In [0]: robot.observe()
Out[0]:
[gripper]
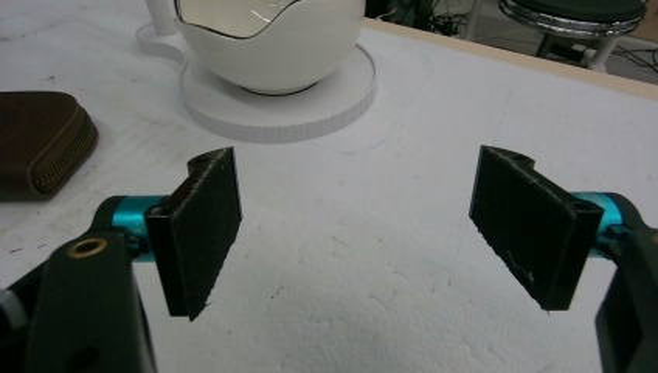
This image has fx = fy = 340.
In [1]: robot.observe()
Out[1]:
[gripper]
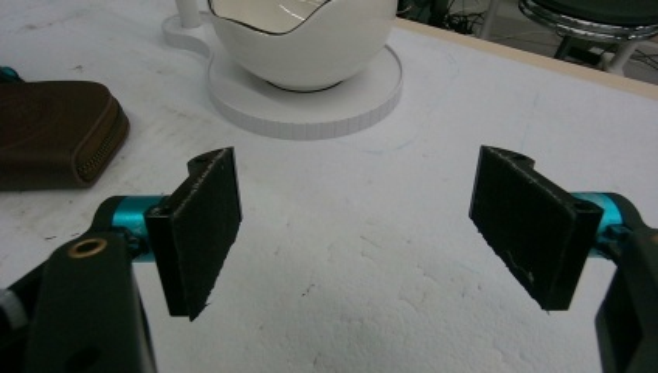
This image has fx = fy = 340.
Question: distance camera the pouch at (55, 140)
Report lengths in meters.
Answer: Approximately 0.195 metres.

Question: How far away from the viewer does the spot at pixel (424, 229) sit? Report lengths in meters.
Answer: The spot at pixel (424, 229) sits about 0.192 metres away.

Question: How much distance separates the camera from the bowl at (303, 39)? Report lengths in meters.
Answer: About 0.202 metres from the camera.

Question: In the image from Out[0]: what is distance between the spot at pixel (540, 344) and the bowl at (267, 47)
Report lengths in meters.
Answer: That's roughly 0.211 metres.

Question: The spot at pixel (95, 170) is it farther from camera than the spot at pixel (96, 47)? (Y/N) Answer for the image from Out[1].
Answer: N

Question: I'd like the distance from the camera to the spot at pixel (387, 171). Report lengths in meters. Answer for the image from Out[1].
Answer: 0.223 metres from the camera.

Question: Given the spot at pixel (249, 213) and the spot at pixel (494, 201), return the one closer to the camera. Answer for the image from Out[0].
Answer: The spot at pixel (494, 201) is nearer.

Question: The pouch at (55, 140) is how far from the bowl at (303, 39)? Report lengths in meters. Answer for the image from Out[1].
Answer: Estimated: 0.157 metres.

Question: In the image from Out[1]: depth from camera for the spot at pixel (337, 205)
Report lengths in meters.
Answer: Somewhere near 0.203 metres.

